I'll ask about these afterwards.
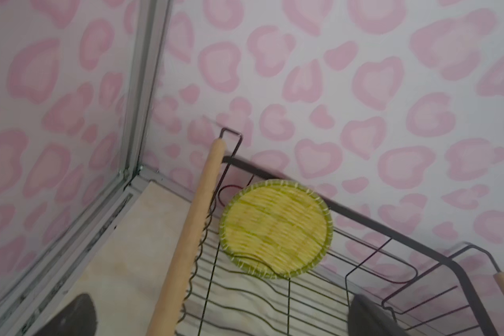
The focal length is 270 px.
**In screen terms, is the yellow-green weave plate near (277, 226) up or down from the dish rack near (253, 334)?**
up

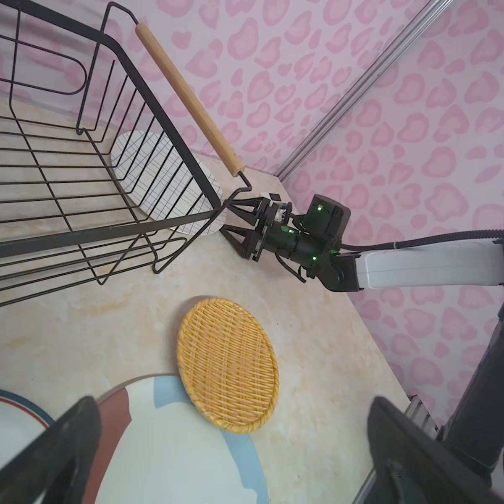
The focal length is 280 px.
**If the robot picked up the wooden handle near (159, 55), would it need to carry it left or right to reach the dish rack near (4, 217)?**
left

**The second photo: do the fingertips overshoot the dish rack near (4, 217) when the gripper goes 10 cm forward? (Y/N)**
N

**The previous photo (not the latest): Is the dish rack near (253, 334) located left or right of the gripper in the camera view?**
right

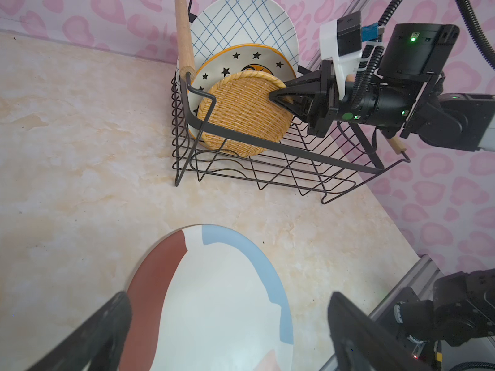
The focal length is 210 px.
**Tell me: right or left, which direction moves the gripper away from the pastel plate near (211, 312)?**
right

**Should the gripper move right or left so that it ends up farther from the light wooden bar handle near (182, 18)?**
right

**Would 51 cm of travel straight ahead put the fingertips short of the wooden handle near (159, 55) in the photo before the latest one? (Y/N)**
N

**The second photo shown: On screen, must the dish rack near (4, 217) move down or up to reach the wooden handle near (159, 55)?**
up

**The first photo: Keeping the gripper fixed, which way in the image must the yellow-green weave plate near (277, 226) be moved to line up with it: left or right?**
left

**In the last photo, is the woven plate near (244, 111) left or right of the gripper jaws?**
right

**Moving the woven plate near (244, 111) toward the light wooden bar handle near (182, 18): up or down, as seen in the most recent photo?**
up

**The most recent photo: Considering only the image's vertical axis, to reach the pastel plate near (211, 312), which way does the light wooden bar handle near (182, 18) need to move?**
down

